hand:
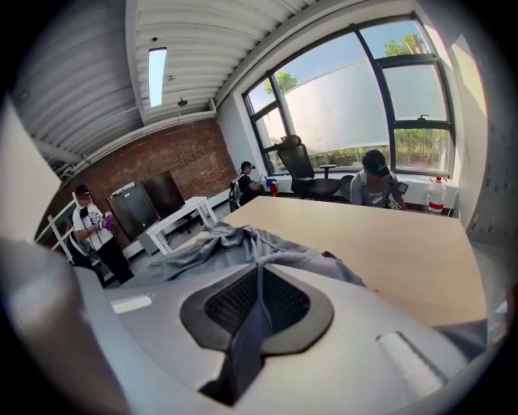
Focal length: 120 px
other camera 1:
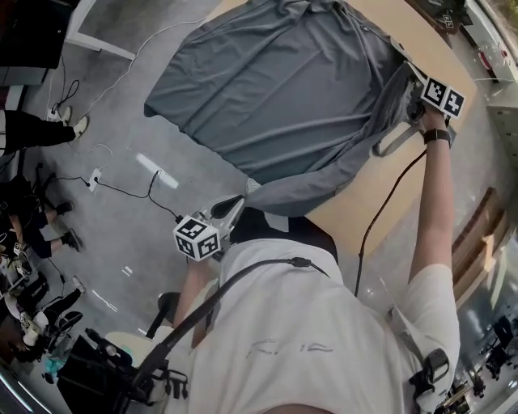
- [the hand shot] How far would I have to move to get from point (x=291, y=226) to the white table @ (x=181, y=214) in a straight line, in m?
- 1.30 metres
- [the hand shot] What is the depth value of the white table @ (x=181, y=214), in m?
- 1.23 metres
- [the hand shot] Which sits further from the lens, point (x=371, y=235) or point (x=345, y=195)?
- point (x=345, y=195)
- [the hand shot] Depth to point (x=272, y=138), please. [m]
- 2.47 metres
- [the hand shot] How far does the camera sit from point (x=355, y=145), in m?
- 1.47 metres
